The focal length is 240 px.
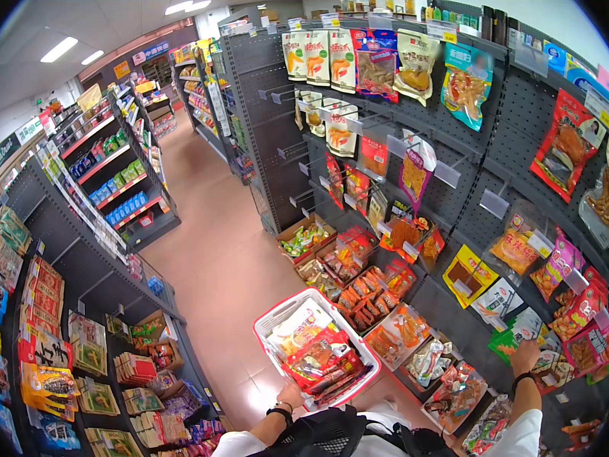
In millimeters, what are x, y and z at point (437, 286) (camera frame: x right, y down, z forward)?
(611, 264, 928)

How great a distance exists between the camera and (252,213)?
2016 mm

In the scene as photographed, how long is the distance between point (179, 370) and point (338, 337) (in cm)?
104.4

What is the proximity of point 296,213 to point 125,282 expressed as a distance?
1.207m

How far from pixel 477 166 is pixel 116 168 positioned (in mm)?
2283

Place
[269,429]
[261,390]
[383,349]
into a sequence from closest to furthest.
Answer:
1. [269,429]
2. [383,349]
3. [261,390]

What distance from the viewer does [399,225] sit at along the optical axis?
36.17 inches

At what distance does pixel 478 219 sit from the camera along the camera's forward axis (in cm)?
60.9

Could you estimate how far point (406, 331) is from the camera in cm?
115.0

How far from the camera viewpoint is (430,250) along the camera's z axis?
80.2cm

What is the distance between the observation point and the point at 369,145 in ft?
2.335

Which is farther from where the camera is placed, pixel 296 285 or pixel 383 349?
pixel 296 285

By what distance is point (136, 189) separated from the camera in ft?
5.625

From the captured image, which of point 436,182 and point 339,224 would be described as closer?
point 436,182

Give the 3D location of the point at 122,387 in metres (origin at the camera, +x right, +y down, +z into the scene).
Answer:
(-0.904, 0.784, 0.683)

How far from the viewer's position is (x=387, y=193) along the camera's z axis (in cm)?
94.4

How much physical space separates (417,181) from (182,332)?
5.294ft

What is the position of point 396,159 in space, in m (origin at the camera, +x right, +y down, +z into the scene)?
(0.346, -0.261, 0.810)

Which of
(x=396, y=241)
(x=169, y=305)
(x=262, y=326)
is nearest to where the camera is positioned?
(x=262, y=326)

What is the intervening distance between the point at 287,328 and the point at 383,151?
729mm

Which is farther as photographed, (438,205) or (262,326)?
(262,326)

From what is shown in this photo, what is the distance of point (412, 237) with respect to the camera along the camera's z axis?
89.1 centimetres

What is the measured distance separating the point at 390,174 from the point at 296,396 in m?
0.845
